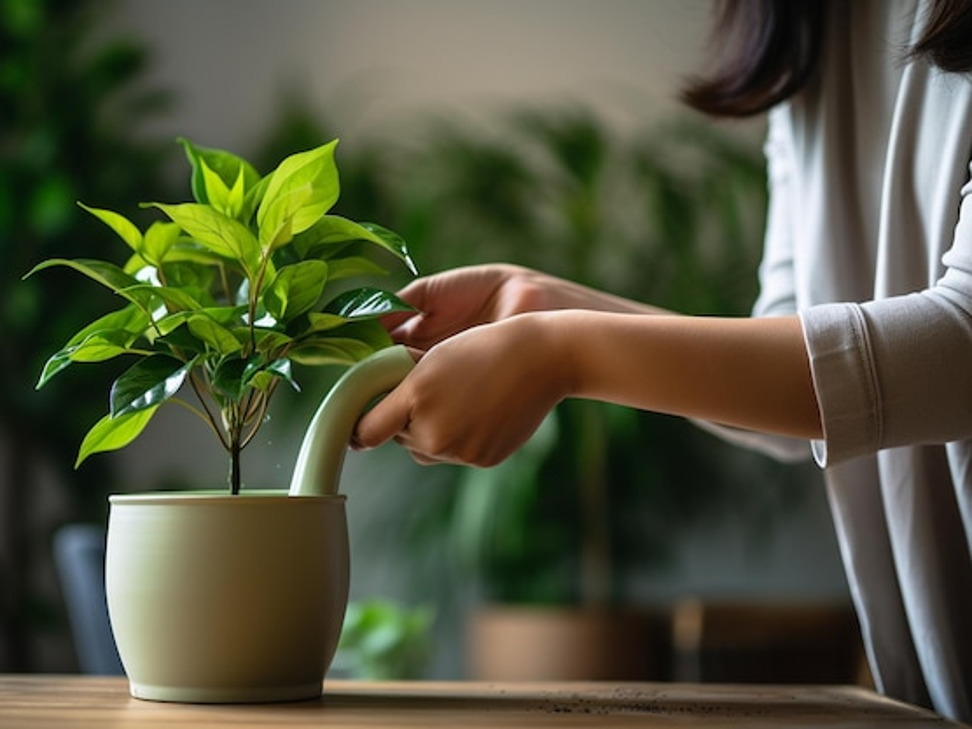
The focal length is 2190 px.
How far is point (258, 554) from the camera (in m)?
1.271
